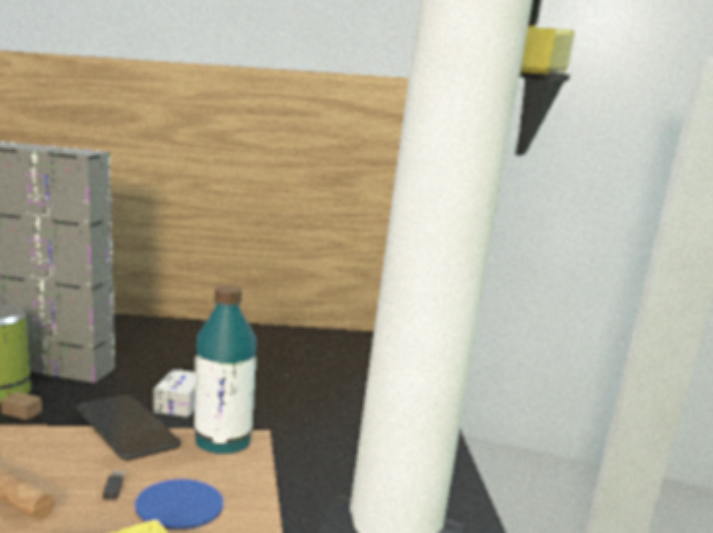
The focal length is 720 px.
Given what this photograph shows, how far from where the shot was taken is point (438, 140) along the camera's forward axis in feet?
1.36

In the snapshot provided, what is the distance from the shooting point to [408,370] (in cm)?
42.8

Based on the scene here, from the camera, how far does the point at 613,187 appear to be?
265.8cm

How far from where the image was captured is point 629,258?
268.6cm

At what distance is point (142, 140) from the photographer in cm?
117.0

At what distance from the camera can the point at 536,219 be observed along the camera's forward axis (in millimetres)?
2746

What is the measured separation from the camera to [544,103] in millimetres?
646

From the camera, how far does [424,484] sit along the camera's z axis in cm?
43.6
